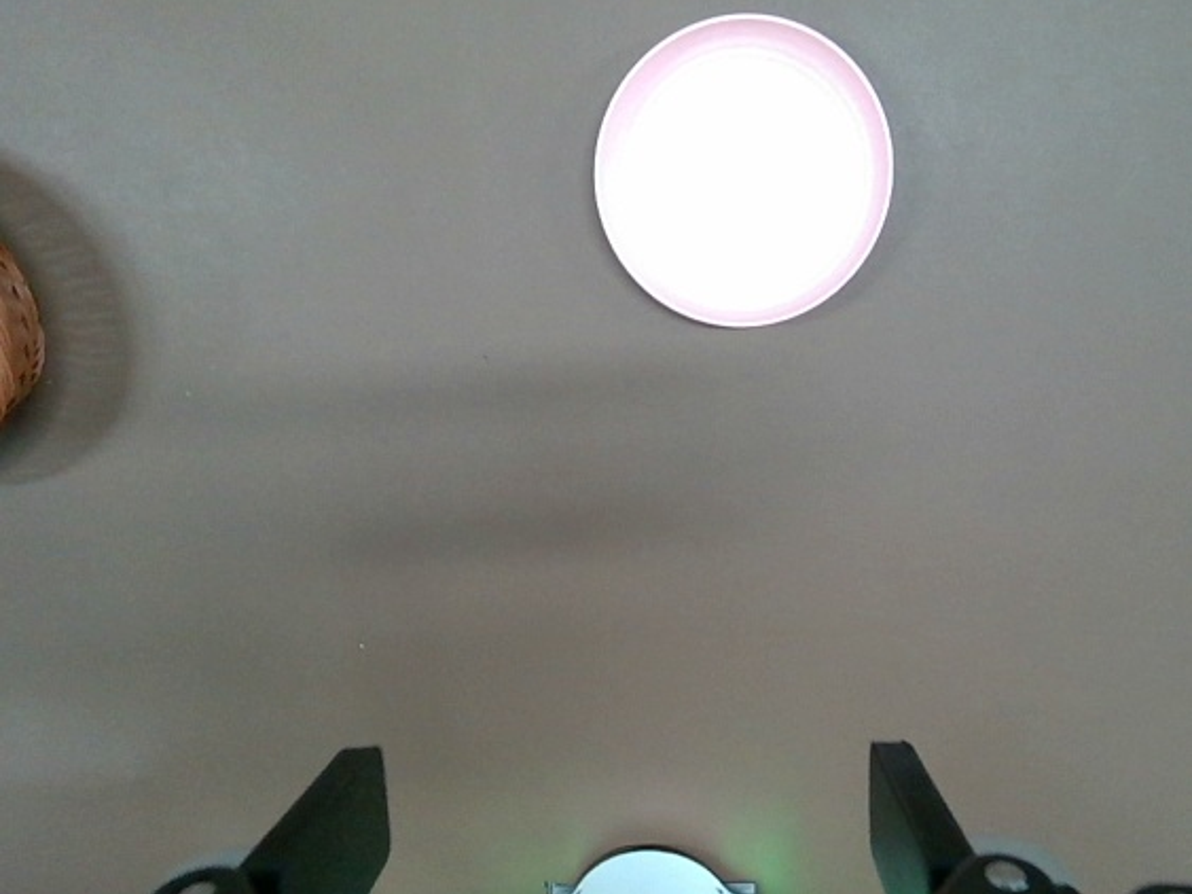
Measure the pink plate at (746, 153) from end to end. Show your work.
True size ≈ 19.7 cm
Endpoints: (744, 15), (744, 325)
Size in pixels = 325 − 15 = 310 px
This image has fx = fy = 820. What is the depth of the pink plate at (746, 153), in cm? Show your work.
Depth = focal length × true size / size in pixels = 820 × 19.7 / 310 = 52.1 cm
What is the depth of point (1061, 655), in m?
0.644
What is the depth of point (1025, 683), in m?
0.652
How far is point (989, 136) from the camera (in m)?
0.545
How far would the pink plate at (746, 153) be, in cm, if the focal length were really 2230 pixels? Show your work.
Depth = focal length × true size / size in pixels = 2230 × 19.7 / 310 = 141.7 cm
